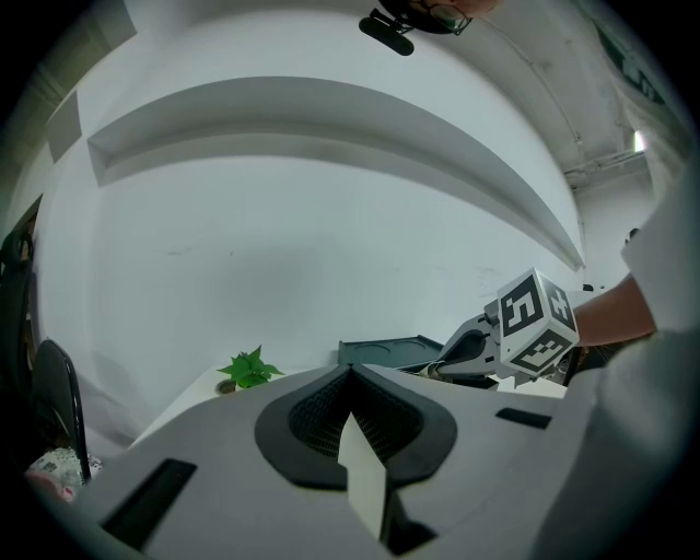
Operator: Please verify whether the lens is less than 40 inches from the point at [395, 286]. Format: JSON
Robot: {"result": true}
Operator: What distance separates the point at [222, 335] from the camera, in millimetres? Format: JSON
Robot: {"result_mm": 349}
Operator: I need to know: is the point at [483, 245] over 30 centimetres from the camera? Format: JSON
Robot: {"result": true}
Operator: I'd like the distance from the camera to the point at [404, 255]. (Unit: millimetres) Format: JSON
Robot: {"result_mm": 464}
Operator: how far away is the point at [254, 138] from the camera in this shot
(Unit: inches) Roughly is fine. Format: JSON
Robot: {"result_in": 14}
